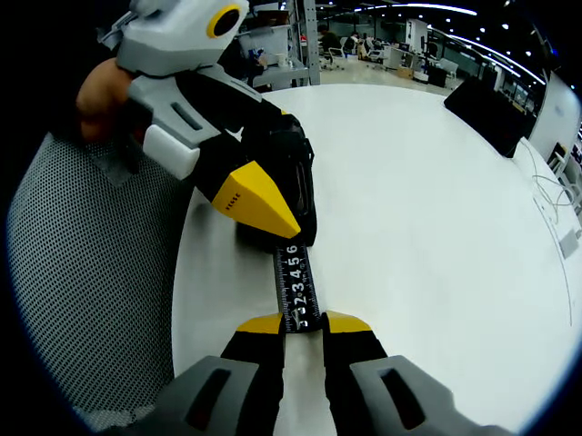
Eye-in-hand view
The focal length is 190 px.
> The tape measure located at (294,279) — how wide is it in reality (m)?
0.024 metres
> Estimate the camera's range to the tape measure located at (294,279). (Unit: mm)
126 millimetres
